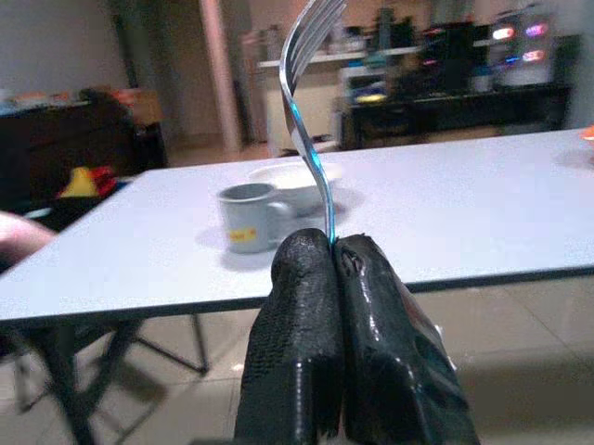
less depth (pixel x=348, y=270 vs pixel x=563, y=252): pixel x=348, y=270
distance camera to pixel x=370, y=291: 6.7 cm
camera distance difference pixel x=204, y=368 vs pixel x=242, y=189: 70.5 cm
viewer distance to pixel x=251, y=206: 44.4 cm
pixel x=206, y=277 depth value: 44.9 cm
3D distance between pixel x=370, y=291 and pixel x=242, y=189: 45.2 cm
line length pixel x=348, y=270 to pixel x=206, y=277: 39.8 cm
